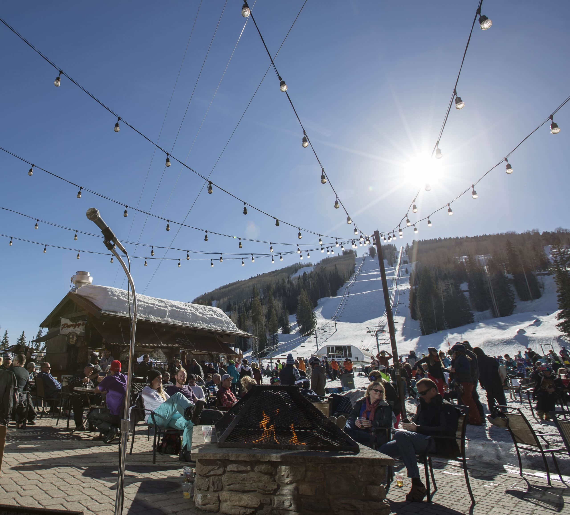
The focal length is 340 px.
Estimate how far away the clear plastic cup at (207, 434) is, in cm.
405.5
